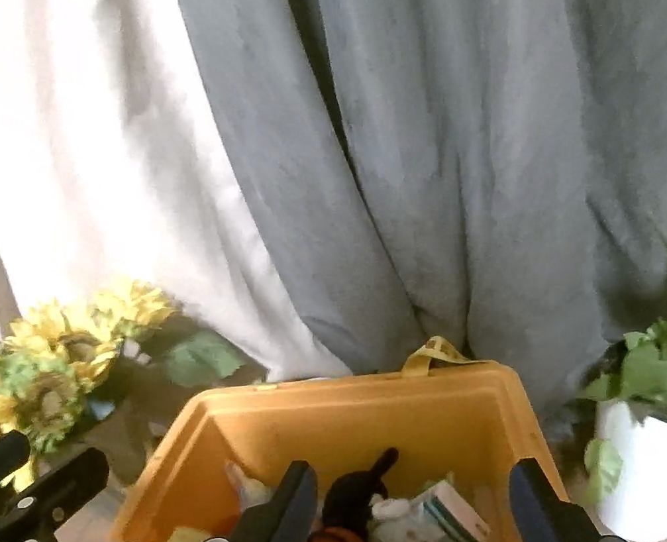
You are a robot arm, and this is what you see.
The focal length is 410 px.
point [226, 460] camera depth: 35.2 cm
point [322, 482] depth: 35.6 cm
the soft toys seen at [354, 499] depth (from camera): 27.4 cm
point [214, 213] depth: 42.7 cm
